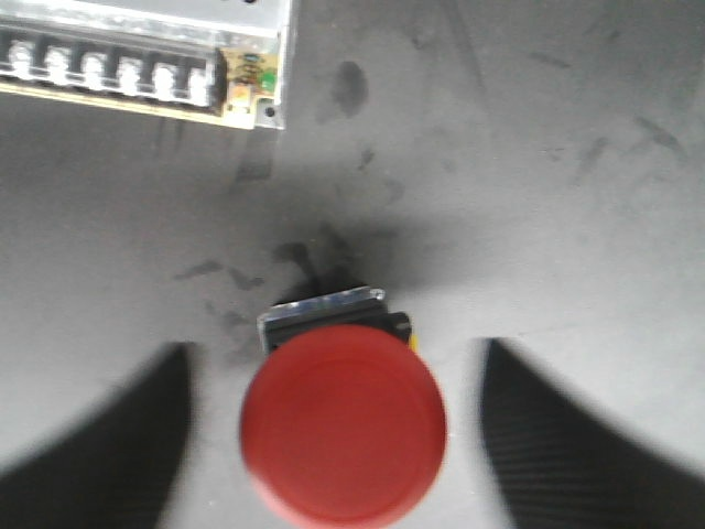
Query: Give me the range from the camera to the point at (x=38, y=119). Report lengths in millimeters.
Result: approximately 173 millimeters
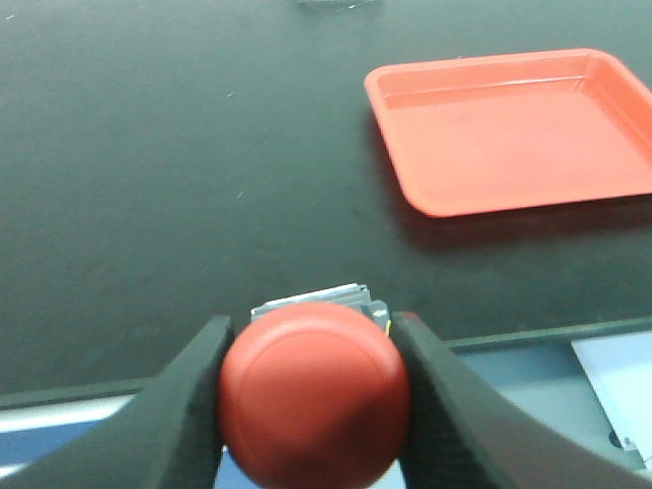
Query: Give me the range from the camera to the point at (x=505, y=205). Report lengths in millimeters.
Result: approximately 482 millimeters
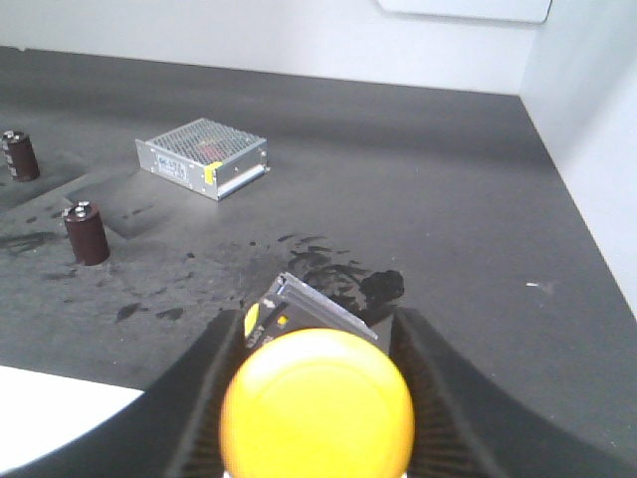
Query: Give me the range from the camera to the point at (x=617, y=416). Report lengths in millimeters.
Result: approximately 348 millimeters
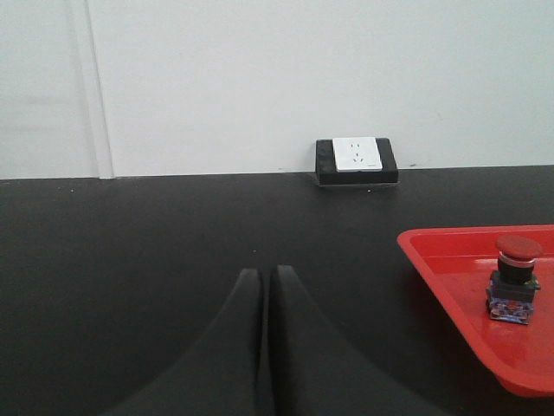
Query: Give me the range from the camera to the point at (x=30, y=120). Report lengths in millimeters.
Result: approximately 849 millimeters
